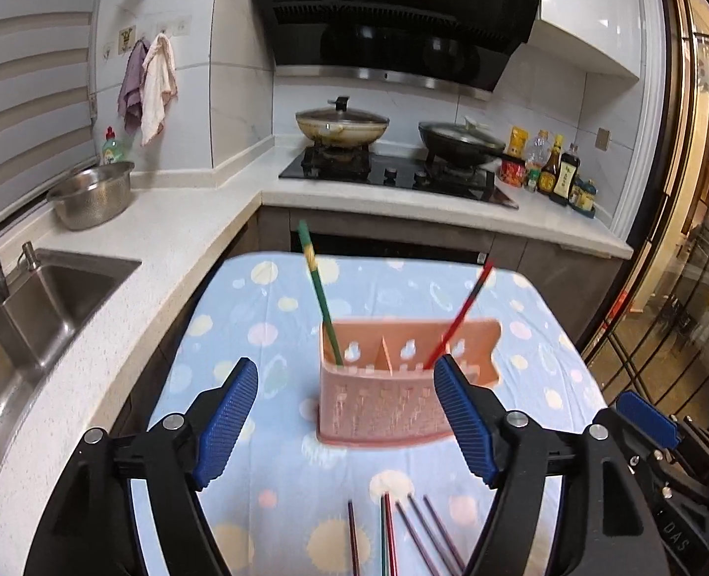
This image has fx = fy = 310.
### From where this photo was taken, how far away is the point at <186, 58> (inches)? A rough figure will do. Format: JSON
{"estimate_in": 21}

### How distant is the point at <446, 211> from the point at <123, 300> (inches)? A rough figure will do. Format: JSON
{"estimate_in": 30}

### depth check: the point at <549, 495> vs the point at <141, 471>, which is farther
Format: JSON
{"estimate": "point at <549, 495>"}

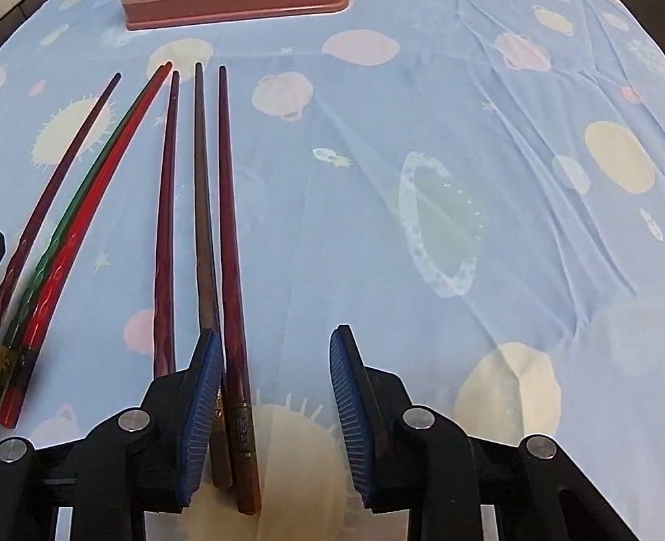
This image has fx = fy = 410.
### From where this photo was taken, how far away is the point at <144, 86> (inches)? A rough figure will do. Format: JSON
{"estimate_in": 9}

### How distant is the point at <211, 38> from the point at <542, 4> (inches)? A rough figure will do. Format: JSON
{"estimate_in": 11}

### depth check: the point at <542, 4> vs the point at <471, 432>, which is farther
Format: JSON
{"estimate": "point at <542, 4>"}

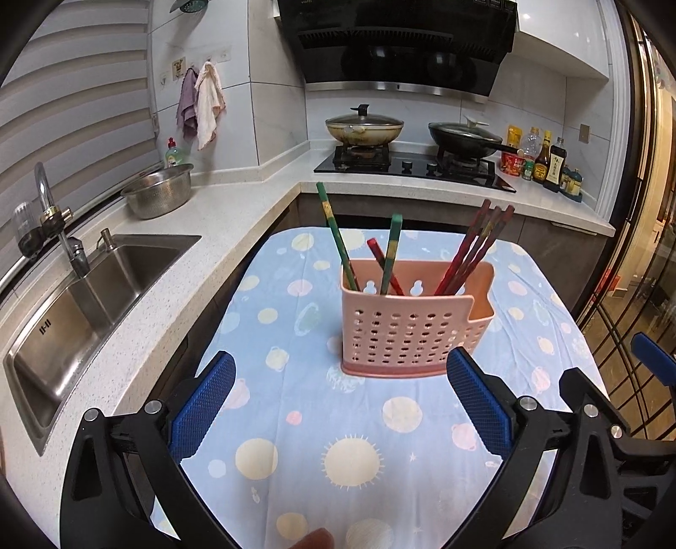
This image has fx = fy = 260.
### From where this photo was taken, how far away is the point at <282, 114> (inches)? A rough figure will do. Format: JSON
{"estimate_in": 35}

### How distant is the point at <470, 103> from the point at <417, 392> (inches)? A rough figure will do. Format: JSON
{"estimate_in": 52}

### depth check: the point at <406, 119> vs the point at <444, 242>, which is farther
Format: JSON
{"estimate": "point at <406, 119>"}

